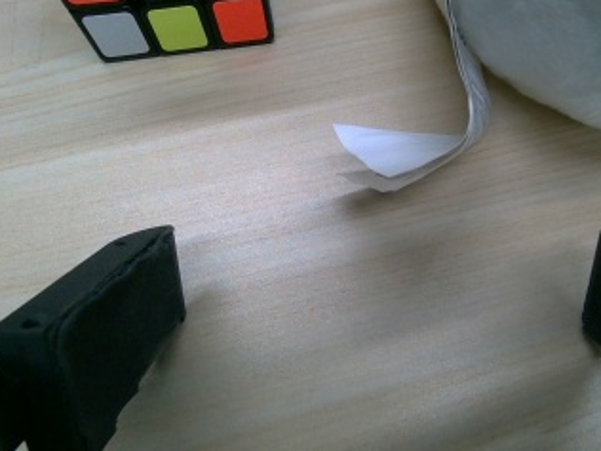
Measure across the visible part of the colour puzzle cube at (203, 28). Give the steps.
Real size ≈ 5.6 cm
Opposite edges: (80, 28), (272, 28)
Apparent size = 272 - 80 = 192 px
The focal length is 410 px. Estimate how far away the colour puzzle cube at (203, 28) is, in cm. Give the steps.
Distance from the camera = focal length * real size / apparent size = 410 * 5.6 / 192 = 12.0 cm
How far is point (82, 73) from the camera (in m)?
0.130
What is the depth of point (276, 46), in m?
0.135
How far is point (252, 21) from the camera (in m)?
0.126
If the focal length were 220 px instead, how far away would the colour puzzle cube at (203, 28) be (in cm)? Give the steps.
Distance from the camera = focal length * real size / apparent size = 220 * 5.6 / 192 = 6.4 cm
